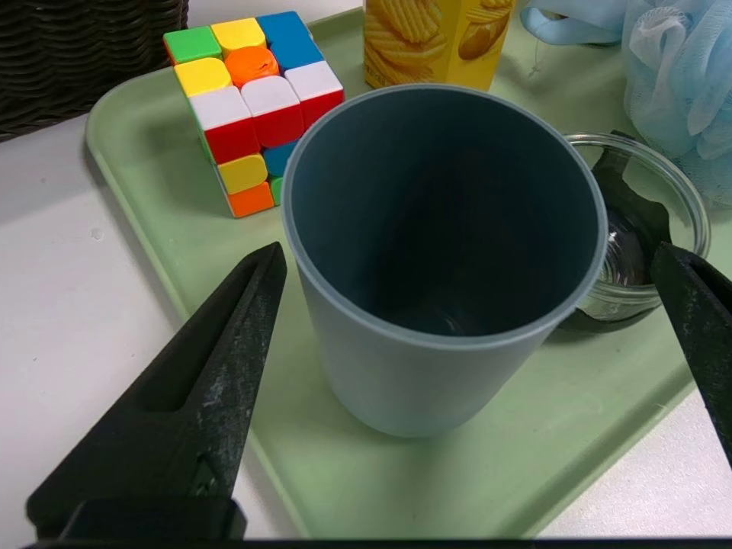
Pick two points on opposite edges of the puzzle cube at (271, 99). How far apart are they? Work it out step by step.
Actual span ≈ 5.6 cm
Opposite edges: (198, 128), (335, 75)
Span in pixels = sqrt((335 - 198)^2 + (128 - 75)^2) = 147 px
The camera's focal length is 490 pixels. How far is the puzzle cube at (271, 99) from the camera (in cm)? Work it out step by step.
Distance from the camera = focal length * actual span / span in pixels = 490 * 5.6 / 147 = 18.7 cm
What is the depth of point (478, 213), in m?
0.154
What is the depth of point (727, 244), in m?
0.248
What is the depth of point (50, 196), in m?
0.219
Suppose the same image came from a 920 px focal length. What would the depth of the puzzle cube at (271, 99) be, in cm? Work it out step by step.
Distance from the camera = focal length * actual span / span in pixels = 920 * 5.6 / 147 = 35.0 cm
